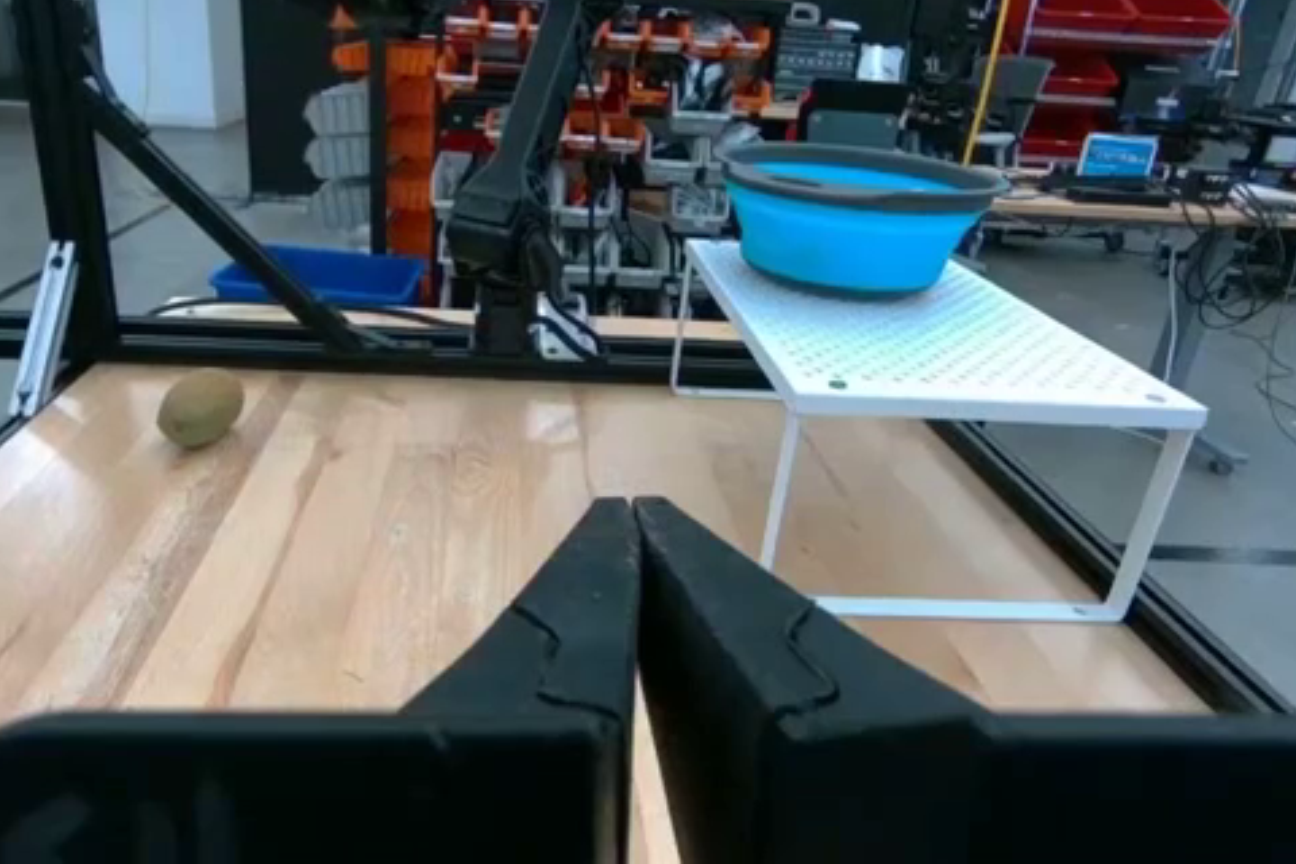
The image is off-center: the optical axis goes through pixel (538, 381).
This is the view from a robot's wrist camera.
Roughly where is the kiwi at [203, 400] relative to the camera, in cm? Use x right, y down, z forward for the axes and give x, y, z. (-24.2, 1.2, 62.5)
